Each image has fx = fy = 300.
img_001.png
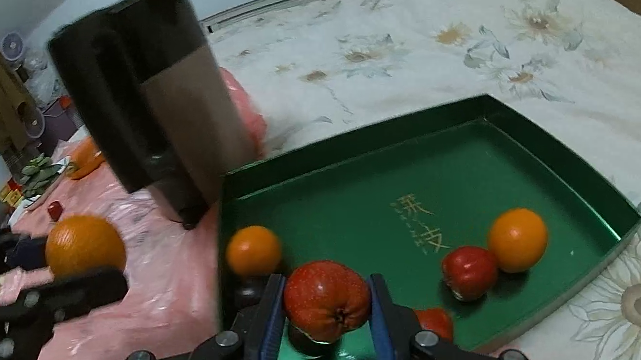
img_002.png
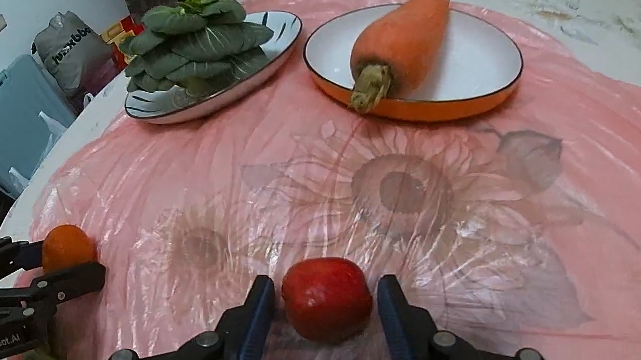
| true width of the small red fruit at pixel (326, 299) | 3.3cm |
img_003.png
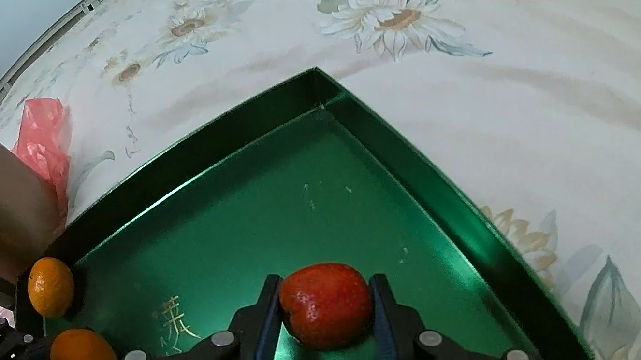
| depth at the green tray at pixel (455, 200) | 12.0cm |
